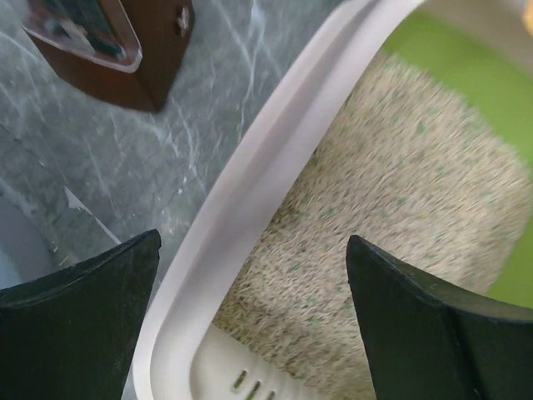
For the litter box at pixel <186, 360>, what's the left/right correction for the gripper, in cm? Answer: Maybe 4.0 centimetres left.
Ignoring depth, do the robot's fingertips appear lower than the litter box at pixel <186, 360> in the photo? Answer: No.
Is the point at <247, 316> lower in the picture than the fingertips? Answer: Yes.
